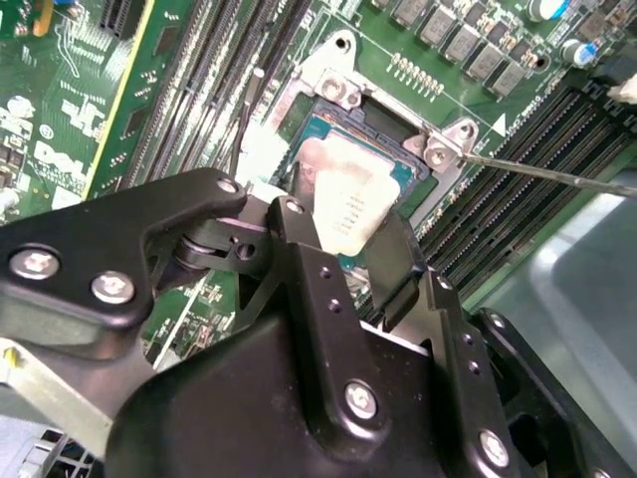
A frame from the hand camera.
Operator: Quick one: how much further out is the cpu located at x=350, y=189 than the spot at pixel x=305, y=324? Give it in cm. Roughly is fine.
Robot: 8 cm
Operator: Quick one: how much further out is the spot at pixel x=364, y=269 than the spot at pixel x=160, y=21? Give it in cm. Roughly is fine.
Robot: 7 cm
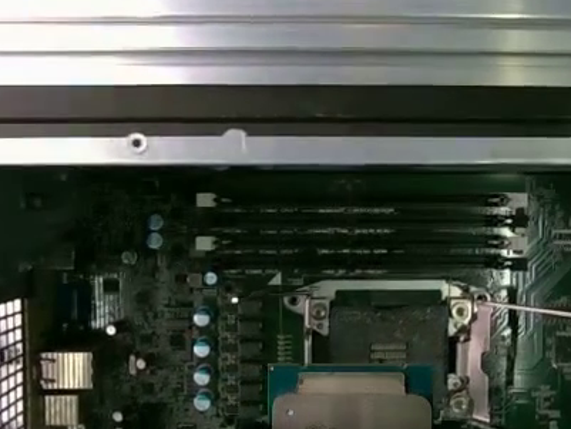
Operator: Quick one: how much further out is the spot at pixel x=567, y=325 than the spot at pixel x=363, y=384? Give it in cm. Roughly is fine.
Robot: 12 cm
